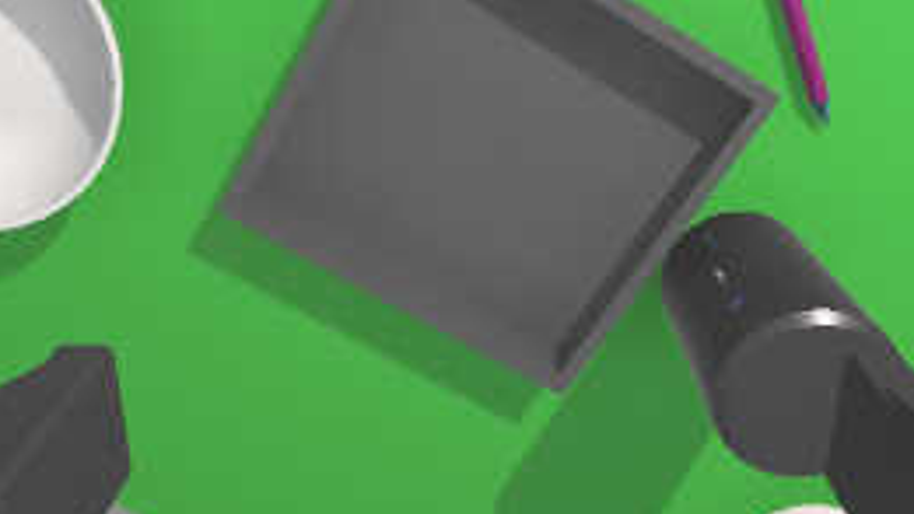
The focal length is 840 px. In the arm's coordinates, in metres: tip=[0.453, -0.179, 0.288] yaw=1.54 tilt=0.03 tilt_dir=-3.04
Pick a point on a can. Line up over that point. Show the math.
Can: at (765, 337)
Spot straight below the gripper: (487, 48)
Error right in the picture ≈ 0.104 m
Error up in the picture ≈ -0.087 m
Picture right, in the arm's axes = (cos(yaw), sin(yaw)) = (cos(1.54), sin(1.54)) = (0.031, 1.000)
Picture up, in the arm's axes = (-sin(yaw), cos(yaw)) = (-1.000, 0.031)
Move = error right × picture right + error up × picture up = 0.104 × (0.031, 1.000) + (-0.087) × (-1.000, 0.031) = (0.090, 0.101) m
New position = tip + move = (0.453, -0.179) + (0.090, 0.101) = (0.543, -0.078) m
Distance to move = √(0.090² + 0.101²) = 0.135 m
Already lined up (within 0.02 m)? 0.135 ≥ 0.02, so no
